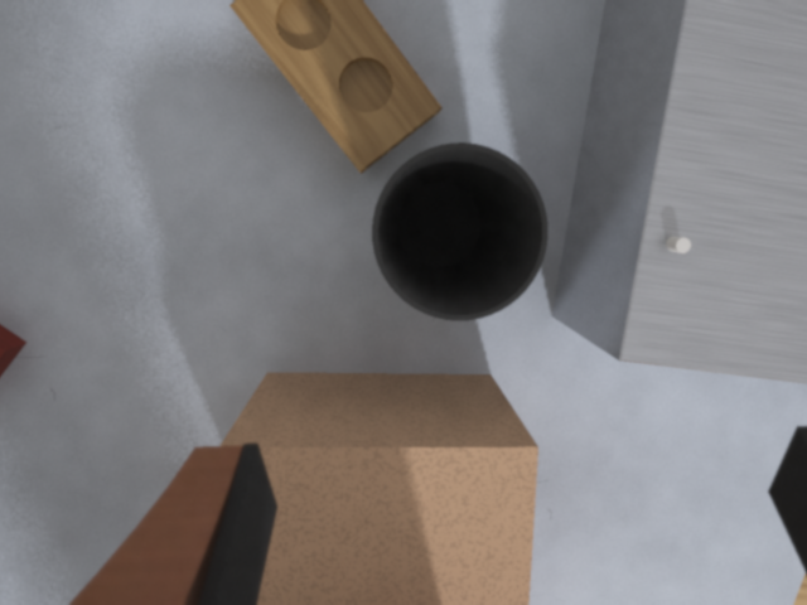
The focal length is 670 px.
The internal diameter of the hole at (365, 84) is 2 centimeters.
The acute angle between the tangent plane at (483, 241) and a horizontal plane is 78 degrees.
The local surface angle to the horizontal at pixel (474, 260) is 79 degrees.
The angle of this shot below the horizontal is 81 degrees.
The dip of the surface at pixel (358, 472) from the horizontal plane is 0 degrees.
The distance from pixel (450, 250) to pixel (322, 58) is 8 centimeters.
